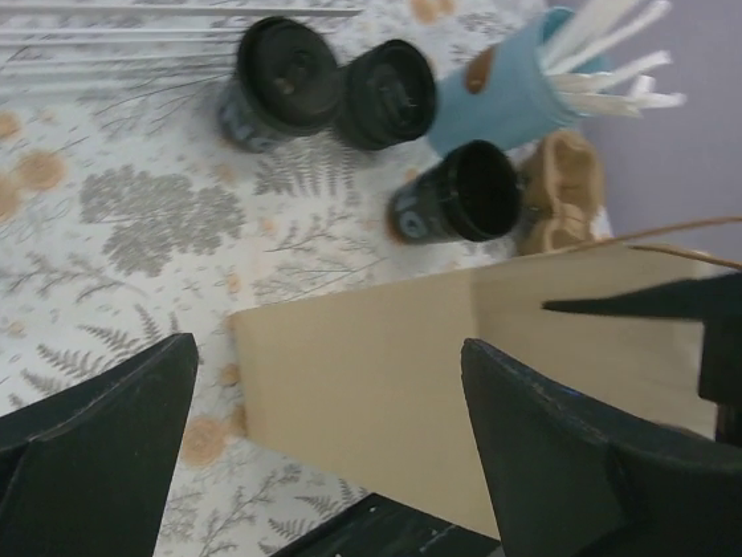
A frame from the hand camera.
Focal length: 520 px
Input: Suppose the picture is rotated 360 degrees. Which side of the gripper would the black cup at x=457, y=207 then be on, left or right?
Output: Right
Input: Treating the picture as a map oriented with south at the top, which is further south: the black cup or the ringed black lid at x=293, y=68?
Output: The ringed black lid
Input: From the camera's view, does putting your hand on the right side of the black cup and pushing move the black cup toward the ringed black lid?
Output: Yes
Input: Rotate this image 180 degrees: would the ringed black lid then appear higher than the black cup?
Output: No
